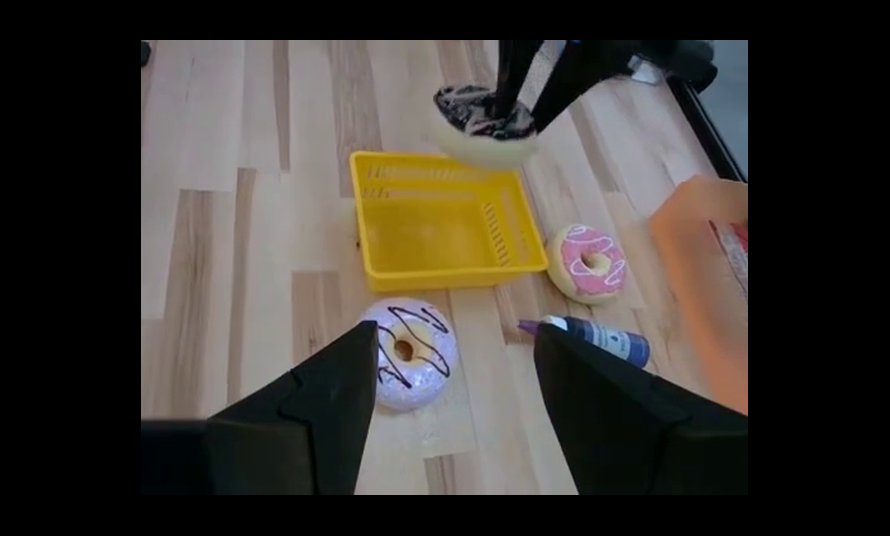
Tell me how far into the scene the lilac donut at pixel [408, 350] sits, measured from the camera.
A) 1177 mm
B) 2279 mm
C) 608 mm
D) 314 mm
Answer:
D)
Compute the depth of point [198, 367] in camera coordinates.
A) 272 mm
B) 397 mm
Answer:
A)
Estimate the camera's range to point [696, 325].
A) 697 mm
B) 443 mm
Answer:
B)
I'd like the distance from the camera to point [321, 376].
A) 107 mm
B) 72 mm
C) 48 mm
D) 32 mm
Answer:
B)
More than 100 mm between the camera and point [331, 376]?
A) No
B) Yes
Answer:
A)
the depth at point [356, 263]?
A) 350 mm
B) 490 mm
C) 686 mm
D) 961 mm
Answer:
A)
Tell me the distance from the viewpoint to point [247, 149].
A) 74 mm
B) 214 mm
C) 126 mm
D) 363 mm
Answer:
D)
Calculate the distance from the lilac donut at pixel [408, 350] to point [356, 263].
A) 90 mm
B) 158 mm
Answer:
A)
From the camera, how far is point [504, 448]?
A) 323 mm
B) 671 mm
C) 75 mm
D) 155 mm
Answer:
A)
